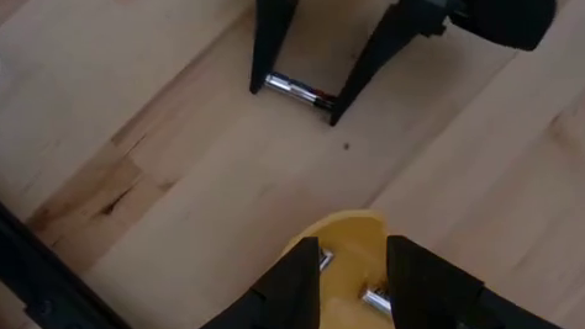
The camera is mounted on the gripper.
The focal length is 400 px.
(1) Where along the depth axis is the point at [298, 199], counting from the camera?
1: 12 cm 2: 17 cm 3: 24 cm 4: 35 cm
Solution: 3
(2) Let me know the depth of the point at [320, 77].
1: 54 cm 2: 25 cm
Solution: 2
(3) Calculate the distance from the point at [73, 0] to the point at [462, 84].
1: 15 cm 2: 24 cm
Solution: 2
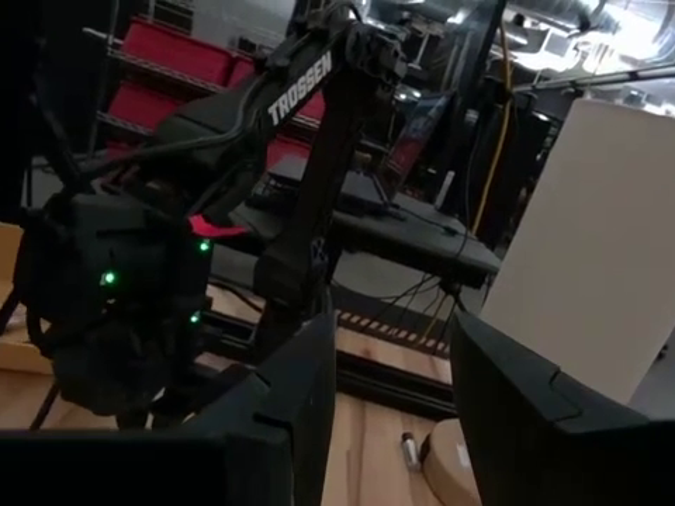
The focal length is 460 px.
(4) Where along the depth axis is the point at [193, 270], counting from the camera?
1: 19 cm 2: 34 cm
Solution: 2
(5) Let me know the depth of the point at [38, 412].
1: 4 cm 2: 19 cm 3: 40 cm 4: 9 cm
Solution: 3
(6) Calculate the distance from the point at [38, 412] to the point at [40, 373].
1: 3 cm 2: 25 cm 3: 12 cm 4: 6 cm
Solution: 4
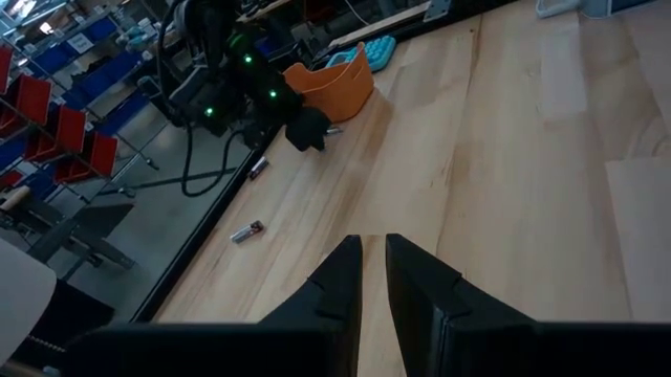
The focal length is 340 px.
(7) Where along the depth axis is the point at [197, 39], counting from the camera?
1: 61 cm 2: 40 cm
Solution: 2
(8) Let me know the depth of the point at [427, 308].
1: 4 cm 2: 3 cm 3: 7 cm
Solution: 3
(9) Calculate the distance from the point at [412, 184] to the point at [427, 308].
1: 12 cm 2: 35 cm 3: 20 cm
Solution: 2
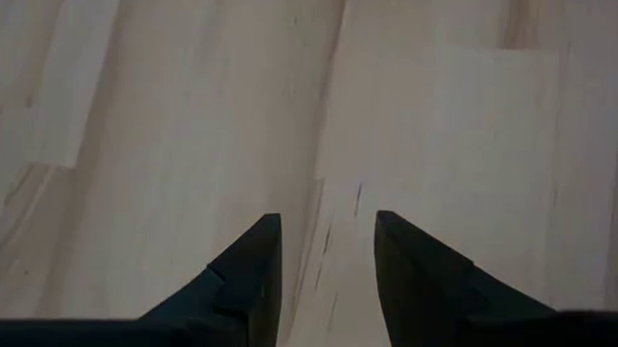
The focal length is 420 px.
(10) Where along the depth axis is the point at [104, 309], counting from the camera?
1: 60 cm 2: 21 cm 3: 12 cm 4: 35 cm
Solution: 2
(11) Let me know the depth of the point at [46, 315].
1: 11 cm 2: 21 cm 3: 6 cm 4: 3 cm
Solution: 2
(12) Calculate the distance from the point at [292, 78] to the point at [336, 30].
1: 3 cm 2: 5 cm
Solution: 1
